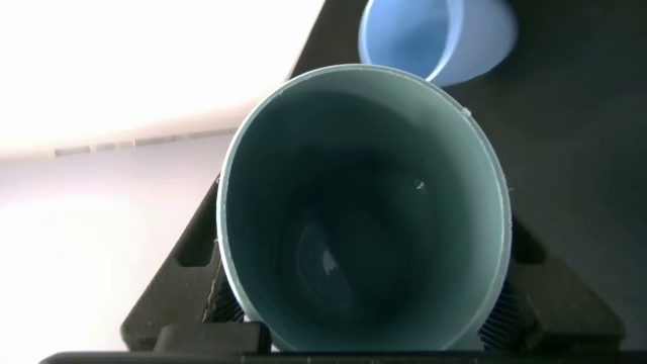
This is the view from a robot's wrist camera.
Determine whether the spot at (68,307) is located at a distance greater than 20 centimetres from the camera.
Yes.
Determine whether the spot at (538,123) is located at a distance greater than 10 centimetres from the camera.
Yes.
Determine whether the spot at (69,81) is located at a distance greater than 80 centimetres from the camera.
No.
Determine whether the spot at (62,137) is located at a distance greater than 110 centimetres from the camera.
No.
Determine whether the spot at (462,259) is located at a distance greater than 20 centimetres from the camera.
No.
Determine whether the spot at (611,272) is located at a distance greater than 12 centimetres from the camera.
Yes.
